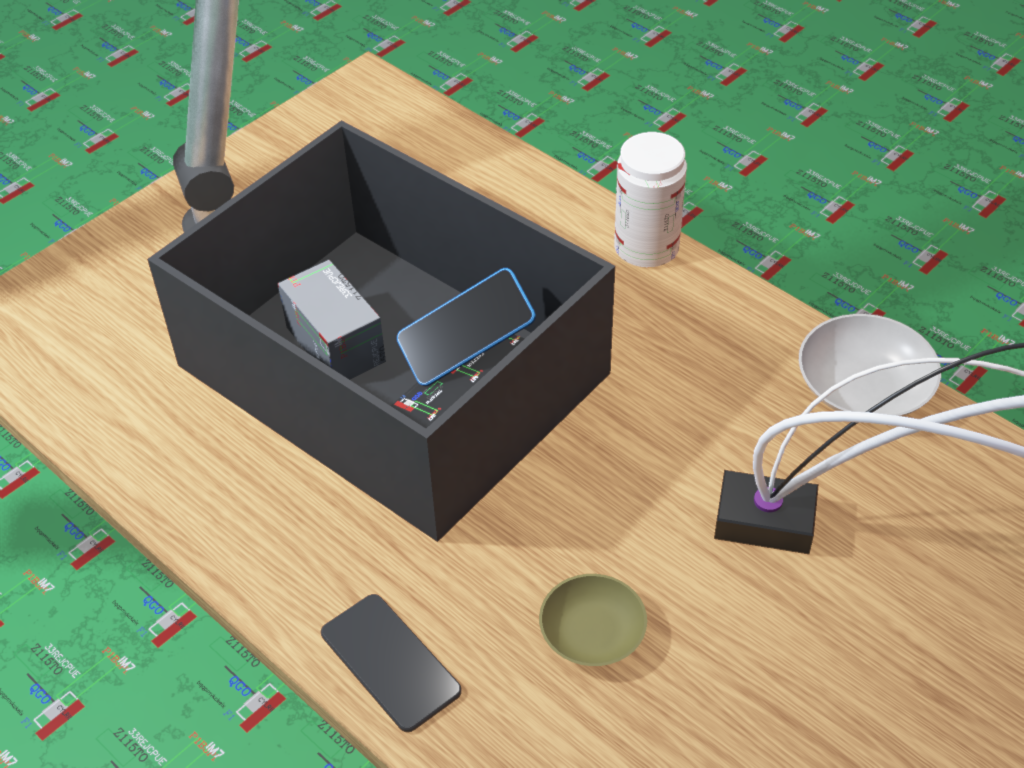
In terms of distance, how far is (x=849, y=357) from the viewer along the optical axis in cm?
165.1

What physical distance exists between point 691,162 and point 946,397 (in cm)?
144.8

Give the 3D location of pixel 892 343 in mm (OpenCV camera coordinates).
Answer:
(434, -46, 1646)

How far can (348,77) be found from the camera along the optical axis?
2029 millimetres

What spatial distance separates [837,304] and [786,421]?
142.3 centimetres

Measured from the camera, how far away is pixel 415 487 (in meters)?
1.451

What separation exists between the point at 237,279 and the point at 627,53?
70.03 inches

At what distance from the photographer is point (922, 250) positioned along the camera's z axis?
2.789 meters

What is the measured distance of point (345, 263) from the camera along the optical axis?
177.3cm

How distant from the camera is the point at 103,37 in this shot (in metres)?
3.315

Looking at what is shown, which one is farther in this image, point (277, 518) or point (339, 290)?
point (339, 290)

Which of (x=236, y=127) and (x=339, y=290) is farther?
(x=236, y=127)

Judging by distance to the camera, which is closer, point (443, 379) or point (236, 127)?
point (443, 379)

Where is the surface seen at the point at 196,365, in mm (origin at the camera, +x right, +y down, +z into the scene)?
(-357, -21, 1632)

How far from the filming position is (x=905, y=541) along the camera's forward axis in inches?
58.46

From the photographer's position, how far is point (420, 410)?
1.552 meters

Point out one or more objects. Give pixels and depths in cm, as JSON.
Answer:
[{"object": "bowl", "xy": [593, 619], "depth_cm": 142.6}]

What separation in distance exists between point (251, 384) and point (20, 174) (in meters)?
1.671
